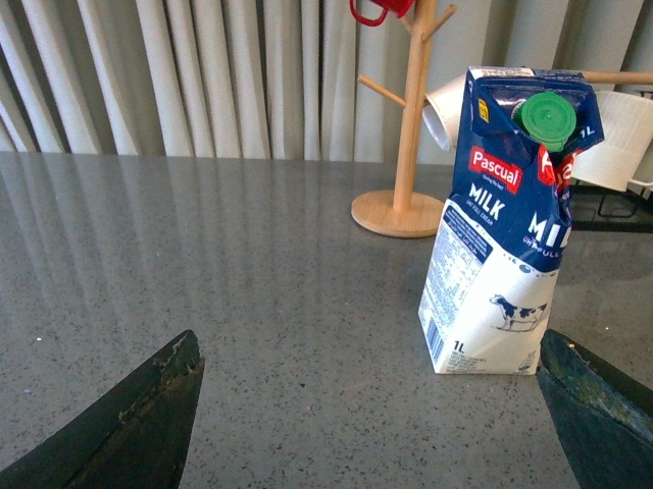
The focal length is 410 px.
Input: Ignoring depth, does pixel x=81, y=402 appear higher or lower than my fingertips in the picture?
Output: lower
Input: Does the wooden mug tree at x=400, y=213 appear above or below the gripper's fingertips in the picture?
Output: above
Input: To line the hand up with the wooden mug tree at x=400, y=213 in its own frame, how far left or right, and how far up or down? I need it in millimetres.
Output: right by 85 millimetres / down by 147 millimetres
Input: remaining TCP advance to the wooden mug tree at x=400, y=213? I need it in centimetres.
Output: ~39.0 centimetres
